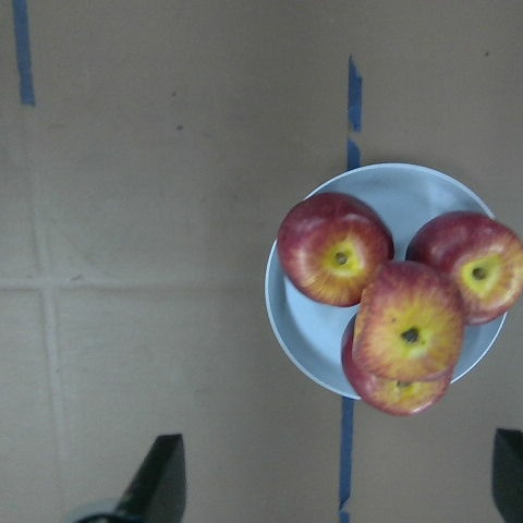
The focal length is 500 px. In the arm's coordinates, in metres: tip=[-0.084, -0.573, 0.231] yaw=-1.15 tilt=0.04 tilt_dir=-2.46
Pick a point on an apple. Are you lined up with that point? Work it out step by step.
Apple: pixel (333, 239)
Going straight down, the gripper lands at: (312, 299)
Gap right in the image ≈ 0.011 m
Gap up in the image ≈ 0.052 m
Image right, in the arm's axes = (cos(yaw), sin(yaw)) = (cos(-1.15), sin(-1.15)) = (0.408, -0.913)
Image up, in the arm's axes = (-sin(yaw), cos(yaw)) = (0.913, 0.408)
Move = gap right × image right + gap up × image up = 0.011 × (0.408, -0.913) + 0.052 × (0.913, 0.408) = (0.052, 0.011) m
New position = tip + move = (-0.084, -0.573) + (0.052, 0.011) = (-0.032, -0.562) m
Length of the move = √(0.052² + 0.011²) = 0.053 m
Lined up (within 0.02 m)? 0.053 ≥ 0.02, so no
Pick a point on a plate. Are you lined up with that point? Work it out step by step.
Plate: pixel (406, 193)
Going straight down, the gripper lands at: (312, 299)
Gap right in the image ≈ 0.070 m
Gap up in the image ≈ 0.080 m
Image right, in the arm's axes = (cos(yaw), sin(yaw)) = (cos(-1.15), sin(-1.15)) = (0.408, -0.913)
Image up, in the arm's axes = (-sin(yaw), cos(yaw)) = (0.913, 0.408)
Move = gap right × image right + gap up × image up = 0.070 × (0.408, -0.913) + 0.080 × (0.913, 0.408) = (0.102, -0.031) m
New position = tip + move = (-0.084, -0.573) + (0.102, -0.031) = (0.018, -0.604) m
Length of the move = √(0.102² + (-0.031)²) = 0.107 m
Lined up (within 0.02 m)? 0.107 ≥ 0.02, so no
